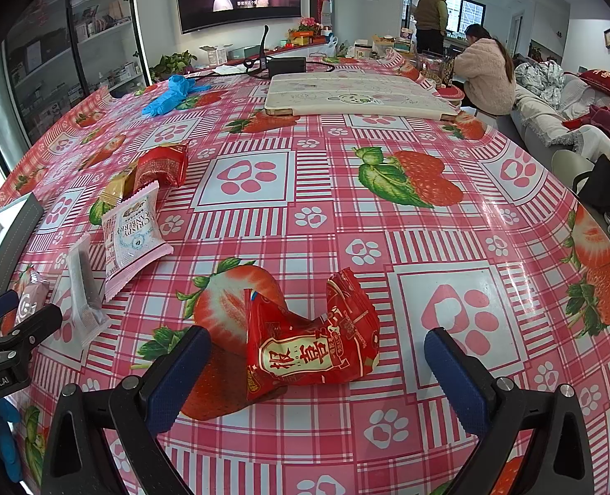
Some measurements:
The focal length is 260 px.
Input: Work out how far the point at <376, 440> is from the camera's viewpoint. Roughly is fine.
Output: 3 inches
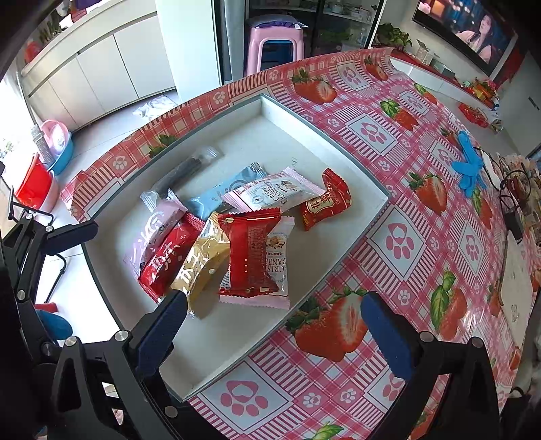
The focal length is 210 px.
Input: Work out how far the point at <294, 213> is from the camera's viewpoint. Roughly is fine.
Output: 8 inches
